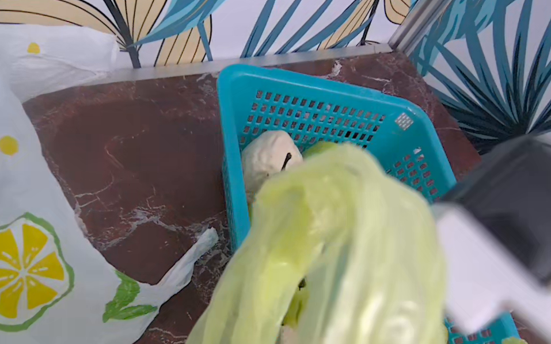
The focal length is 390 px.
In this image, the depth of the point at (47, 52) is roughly 31.9 cm.
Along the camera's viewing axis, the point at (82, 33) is 35.3 cm out.
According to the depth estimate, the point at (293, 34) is 65.5 cm from the camera.
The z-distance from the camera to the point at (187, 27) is 52.3 cm.
